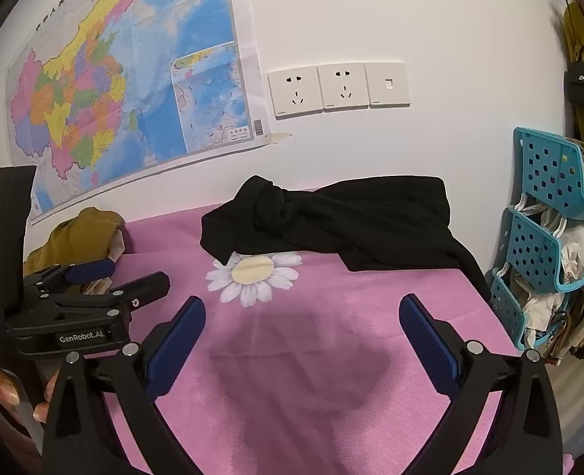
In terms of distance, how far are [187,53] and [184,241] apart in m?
0.386

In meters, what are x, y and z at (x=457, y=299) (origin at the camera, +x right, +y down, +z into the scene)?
(0.187, 0.072, 0.225)

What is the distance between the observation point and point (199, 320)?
106 mm

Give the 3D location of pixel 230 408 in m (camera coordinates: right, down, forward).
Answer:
(-0.059, 0.159, 0.182)

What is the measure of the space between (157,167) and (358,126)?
1.343 feet

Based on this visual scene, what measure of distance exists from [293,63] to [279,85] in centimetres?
4.8

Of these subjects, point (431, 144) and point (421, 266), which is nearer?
point (421, 266)

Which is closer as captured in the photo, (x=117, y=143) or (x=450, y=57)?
(x=450, y=57)

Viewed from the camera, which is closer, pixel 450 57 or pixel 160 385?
pixel 160 385

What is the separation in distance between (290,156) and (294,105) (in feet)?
0.316

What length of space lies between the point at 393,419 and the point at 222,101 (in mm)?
507

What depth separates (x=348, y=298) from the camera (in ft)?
0.926

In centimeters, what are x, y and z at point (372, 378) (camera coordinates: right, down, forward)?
(7.1, 12.8, 18.5)

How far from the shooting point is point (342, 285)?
1.000 ft

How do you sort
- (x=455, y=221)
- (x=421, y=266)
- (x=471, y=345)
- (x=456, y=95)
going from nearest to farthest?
(x=471, y=345), (x=421, y=266), (x=456, y=95), (x=455, y=221)

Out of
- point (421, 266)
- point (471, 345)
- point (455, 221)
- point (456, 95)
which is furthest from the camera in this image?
point (455, 221)

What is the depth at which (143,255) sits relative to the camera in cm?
49.2

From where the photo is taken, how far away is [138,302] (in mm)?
142

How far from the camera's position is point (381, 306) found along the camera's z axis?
258 millimetres

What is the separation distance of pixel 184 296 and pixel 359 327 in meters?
0.264

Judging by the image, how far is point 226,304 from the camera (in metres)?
0.319

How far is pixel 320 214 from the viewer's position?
1.217 feet

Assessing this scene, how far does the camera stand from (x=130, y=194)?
1.527 feet
